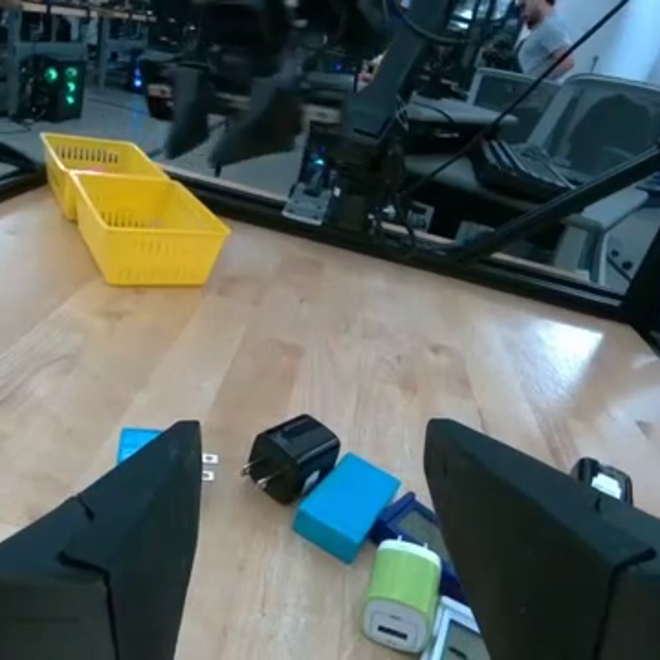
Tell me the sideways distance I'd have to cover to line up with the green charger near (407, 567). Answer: right 5.6 centimeters
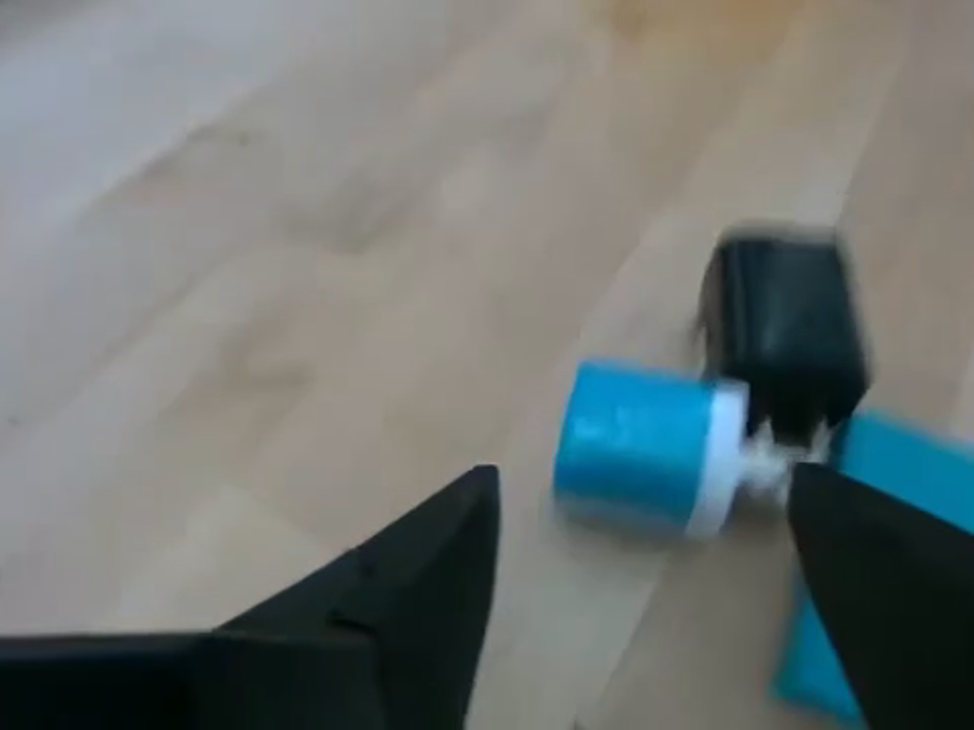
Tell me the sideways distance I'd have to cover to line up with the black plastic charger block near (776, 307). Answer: right 3.3 centimeters
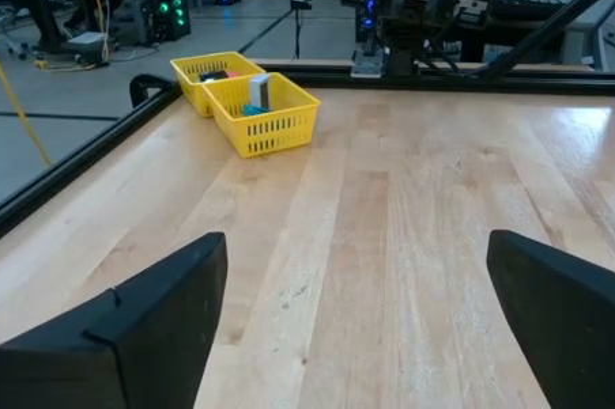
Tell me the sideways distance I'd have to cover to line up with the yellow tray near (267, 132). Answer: left 6.8 centimeters
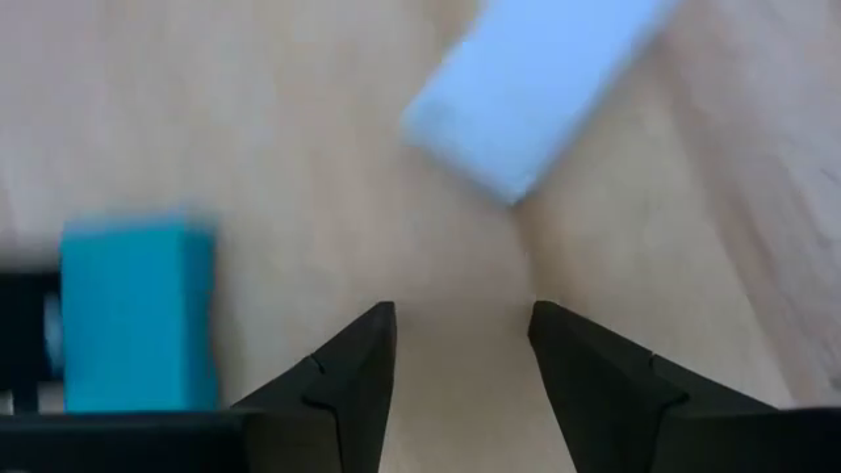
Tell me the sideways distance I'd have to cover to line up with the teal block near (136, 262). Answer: left 8.0 centimeters
